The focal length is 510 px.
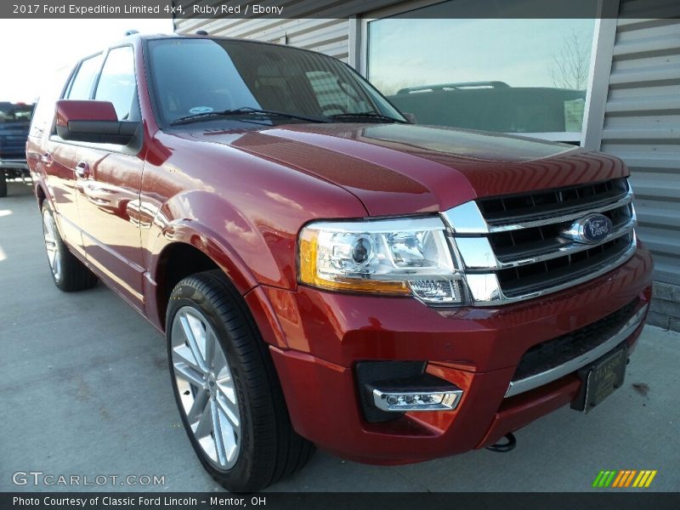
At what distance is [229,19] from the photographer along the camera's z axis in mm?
8039

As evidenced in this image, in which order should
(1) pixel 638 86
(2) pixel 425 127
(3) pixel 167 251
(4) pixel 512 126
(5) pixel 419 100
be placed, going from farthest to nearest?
(5) pixel 419 100
(4) pixel 512 126
(1) pixel 638 86
(2) pixel 425 127
(3) pixel 167 251

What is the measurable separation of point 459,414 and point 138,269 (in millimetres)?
1679

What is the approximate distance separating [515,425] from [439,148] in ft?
3.22

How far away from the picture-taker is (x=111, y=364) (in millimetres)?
3020

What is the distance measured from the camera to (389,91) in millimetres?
5789

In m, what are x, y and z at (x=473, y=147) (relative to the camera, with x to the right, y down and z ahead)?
(0.51, -0.41, 1.92)

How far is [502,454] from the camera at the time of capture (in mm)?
2203

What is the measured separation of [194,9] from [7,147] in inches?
182

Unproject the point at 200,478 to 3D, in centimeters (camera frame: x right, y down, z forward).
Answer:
(-57, 92, 208)

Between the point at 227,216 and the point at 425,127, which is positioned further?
the point at 425,127

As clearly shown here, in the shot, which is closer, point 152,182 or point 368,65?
point 152,182

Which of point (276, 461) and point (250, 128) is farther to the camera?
point (250, 128)

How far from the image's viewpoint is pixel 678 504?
193cm

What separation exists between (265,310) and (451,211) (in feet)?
2.10

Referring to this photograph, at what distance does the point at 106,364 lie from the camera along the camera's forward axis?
3.02 meters

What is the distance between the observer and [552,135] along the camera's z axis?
4.23 m

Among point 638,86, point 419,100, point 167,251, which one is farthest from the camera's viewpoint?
point 419,100

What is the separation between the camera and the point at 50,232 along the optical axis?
170 inches

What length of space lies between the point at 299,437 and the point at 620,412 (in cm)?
170

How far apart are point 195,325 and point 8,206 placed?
9208 mm

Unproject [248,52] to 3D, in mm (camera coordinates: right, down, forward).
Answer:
(-514, -1140, 2842)

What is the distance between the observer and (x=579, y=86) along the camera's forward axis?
4.03 m
